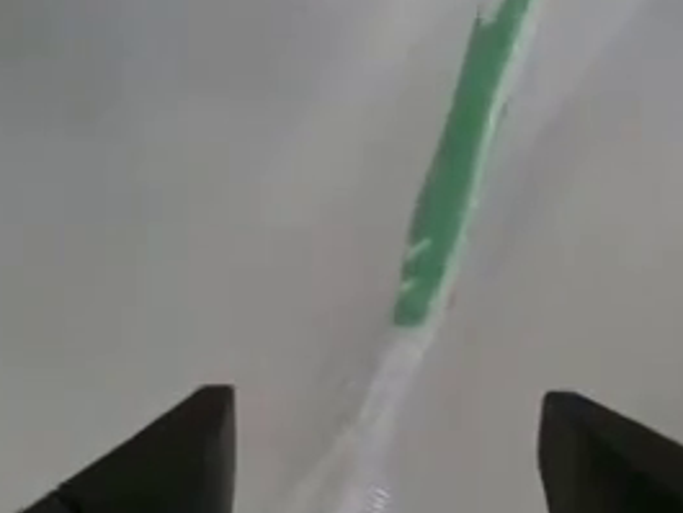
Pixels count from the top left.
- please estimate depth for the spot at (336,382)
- Somewhere near 20.1 centimeters.
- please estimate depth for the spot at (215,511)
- Somewhere near 8.9 centimeters.
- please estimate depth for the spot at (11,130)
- Somewhere near 15.1 centimeters.
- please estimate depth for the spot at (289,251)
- Somewhere near 18.1 centimeters.
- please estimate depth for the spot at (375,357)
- Somewhere near 20.1 centimeters.
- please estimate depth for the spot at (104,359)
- Somewhere near 17.8 centimeters.
